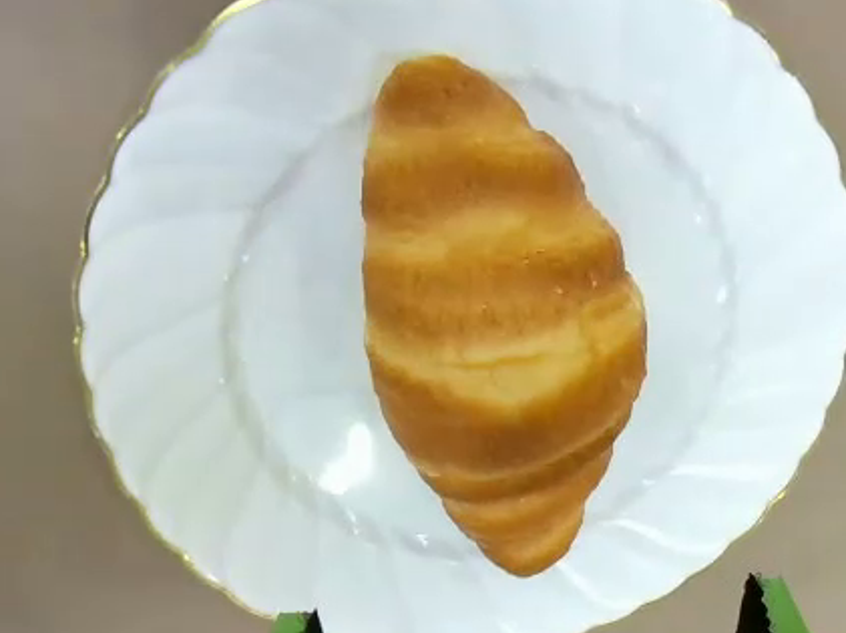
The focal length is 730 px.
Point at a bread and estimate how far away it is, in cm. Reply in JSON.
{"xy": [505, 320], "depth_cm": 15.2}
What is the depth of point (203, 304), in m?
0.176
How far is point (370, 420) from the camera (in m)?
0.204
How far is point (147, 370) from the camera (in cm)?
18.0
